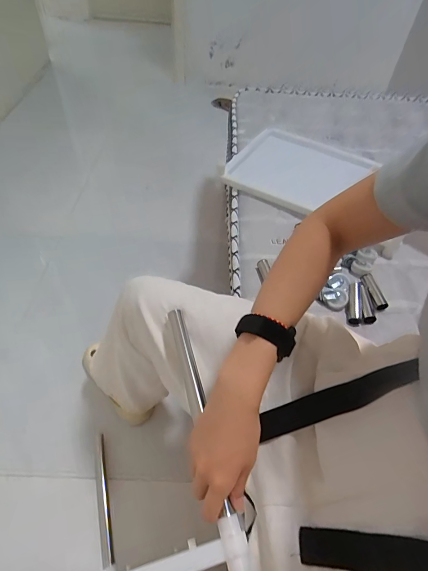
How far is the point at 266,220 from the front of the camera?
2.560 ft

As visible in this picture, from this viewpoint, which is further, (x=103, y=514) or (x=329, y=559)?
(x=103, y=514)

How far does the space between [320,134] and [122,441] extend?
1.062 meters

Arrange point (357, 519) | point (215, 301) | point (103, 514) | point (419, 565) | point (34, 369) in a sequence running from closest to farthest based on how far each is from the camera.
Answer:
1. point (419, 565)
2. point (357, 519)
3. point (215, 301)
4. point (103, 514)
5. point (34, 369)

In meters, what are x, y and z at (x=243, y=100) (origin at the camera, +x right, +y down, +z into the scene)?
(0.107, -0.660, 1.214)

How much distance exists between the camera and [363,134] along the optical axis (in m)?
1.095

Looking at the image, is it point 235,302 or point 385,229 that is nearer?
point 385,229

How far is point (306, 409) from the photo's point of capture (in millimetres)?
394

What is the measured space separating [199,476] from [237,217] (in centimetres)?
56.6

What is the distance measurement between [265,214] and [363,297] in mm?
302

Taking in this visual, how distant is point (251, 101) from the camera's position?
1216 mm

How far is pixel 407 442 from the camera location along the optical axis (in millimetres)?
312

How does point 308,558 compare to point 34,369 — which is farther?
point 34,369

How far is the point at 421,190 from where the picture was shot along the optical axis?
28.6 centimetres

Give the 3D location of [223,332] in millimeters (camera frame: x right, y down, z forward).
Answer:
(13, 68, 493)

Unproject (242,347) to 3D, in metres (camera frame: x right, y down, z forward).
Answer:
(0.029, 0.064, 0.347)

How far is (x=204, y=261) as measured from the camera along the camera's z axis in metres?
1.480

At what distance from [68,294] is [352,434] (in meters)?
1.337

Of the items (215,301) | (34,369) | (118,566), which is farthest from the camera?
(34,369)

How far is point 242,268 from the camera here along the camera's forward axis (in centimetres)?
68.5

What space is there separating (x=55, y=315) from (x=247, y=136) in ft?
3.479

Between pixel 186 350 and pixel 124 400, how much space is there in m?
0.405

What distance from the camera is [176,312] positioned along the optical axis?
1.605ft
